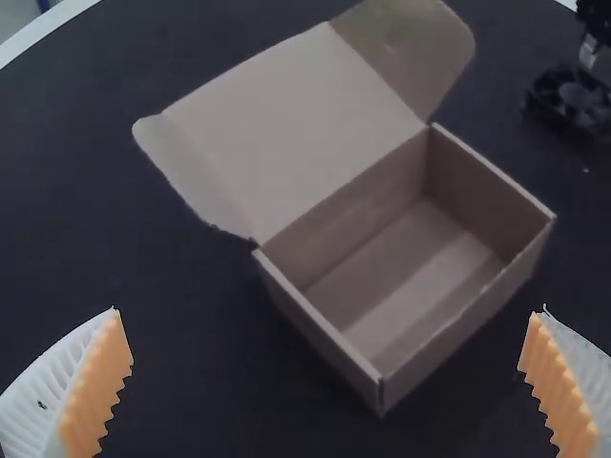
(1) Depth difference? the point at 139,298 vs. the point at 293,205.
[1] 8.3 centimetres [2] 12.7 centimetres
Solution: 1
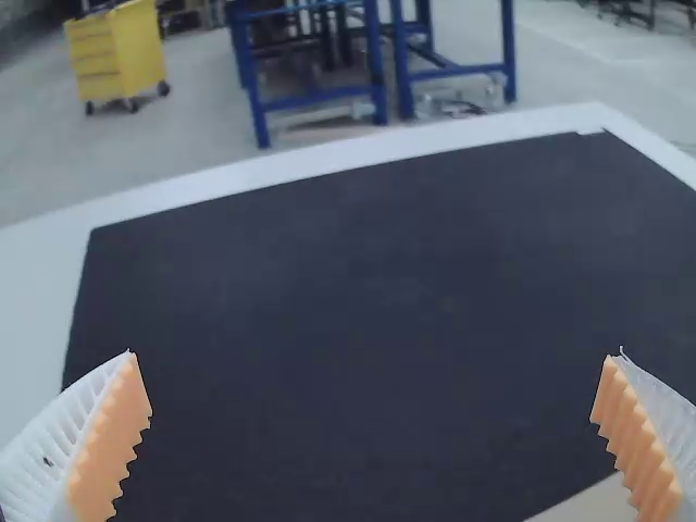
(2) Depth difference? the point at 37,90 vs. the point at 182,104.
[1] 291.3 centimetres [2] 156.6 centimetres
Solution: 2
